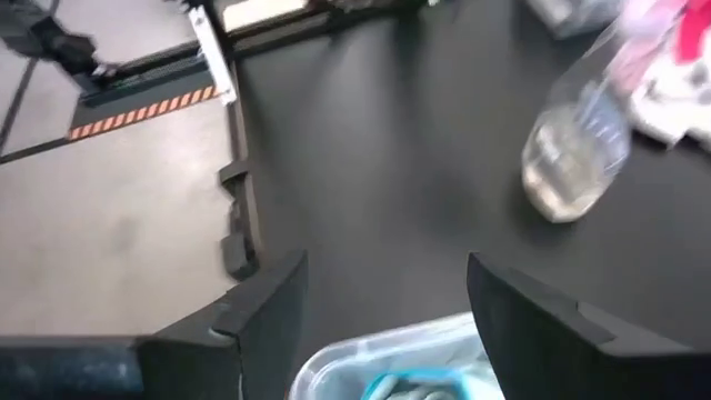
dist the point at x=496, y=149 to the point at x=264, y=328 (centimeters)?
46.3 cm
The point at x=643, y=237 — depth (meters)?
0.386 m
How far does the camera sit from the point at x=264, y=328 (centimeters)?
6.9 cm
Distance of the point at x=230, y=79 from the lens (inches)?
23.5 in
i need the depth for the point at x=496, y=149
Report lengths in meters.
0.475 m
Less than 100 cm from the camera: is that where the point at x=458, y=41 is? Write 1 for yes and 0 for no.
1
